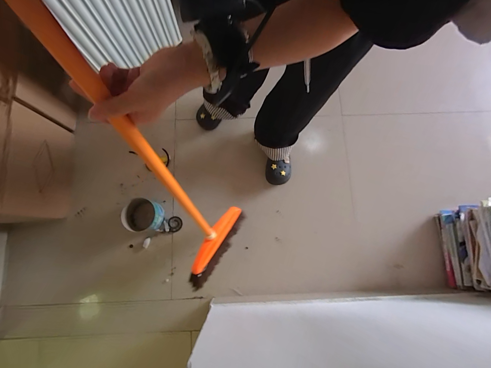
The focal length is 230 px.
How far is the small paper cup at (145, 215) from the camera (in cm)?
93.3
